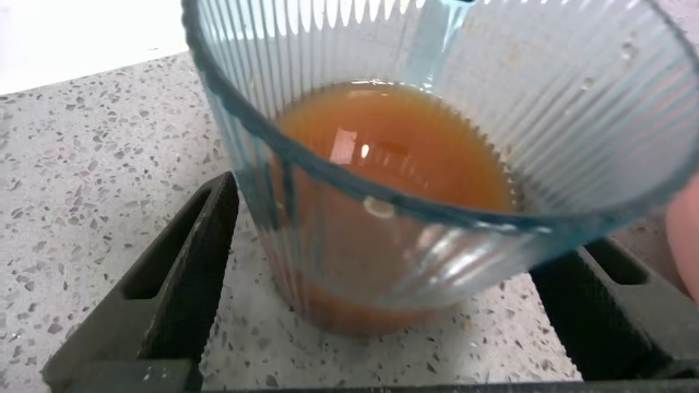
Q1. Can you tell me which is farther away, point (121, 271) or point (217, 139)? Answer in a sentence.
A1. Of the pair point (121, 271) and point (217, 139), the one farther out is point (217, 139).

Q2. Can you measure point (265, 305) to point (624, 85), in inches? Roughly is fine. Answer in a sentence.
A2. The straight-line distance between point (265, 305) and point (624, 85) is 5 inches.

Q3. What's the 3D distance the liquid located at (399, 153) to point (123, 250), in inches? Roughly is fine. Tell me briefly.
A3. Straight-line distance, the liquid located at (399, 153) to point (123, 250): 4 inches.

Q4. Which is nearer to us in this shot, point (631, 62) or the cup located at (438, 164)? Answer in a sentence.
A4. Of point (631, 62) and the cup located at (438, 164), the shallower in depth is point (631, 62).

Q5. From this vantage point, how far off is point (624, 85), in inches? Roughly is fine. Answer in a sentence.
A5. From the viewpoint of this photo, point (624, 85) is 3 inches away.

